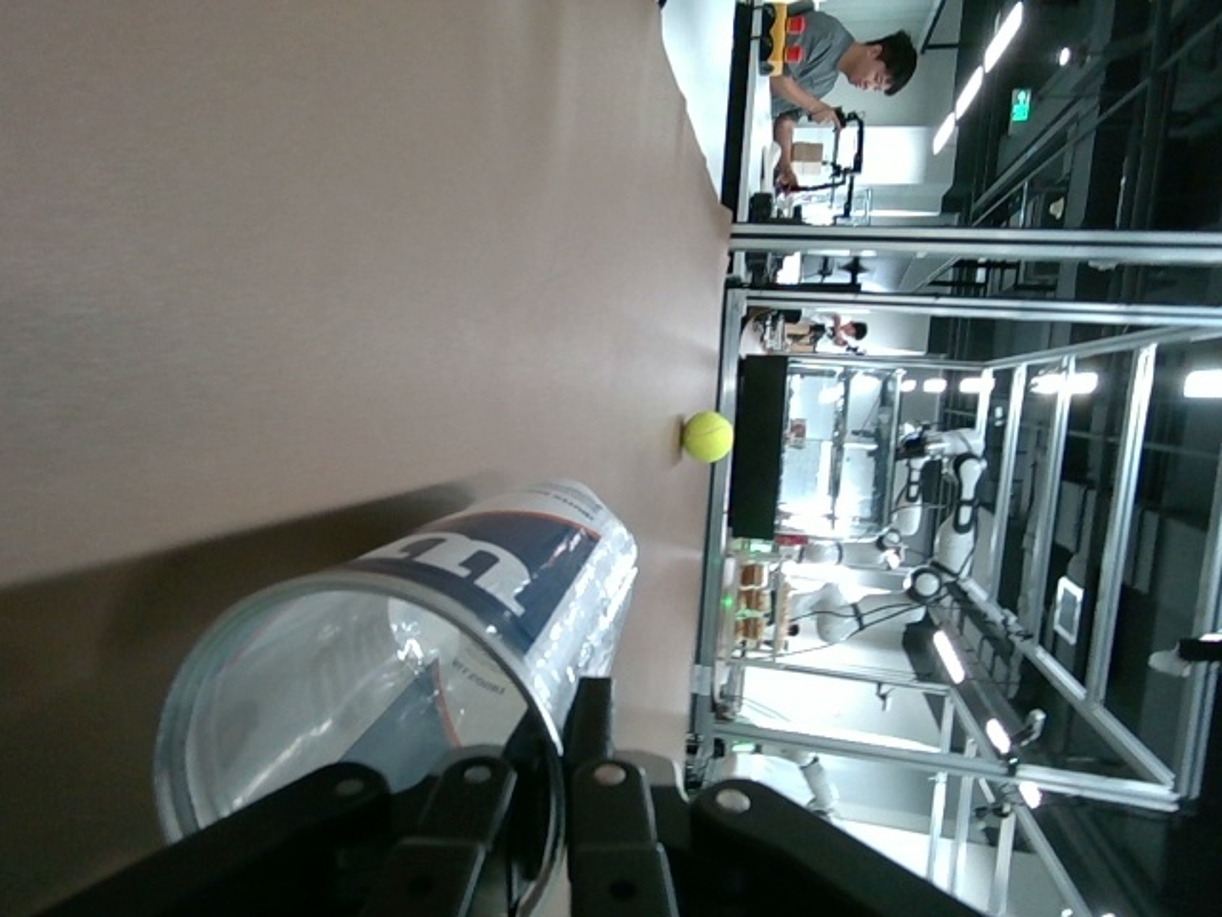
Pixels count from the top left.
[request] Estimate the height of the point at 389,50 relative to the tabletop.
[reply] 0.0 cm
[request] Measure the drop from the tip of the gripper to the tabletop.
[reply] 9.0 cm
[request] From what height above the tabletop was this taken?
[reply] 13.0 cm
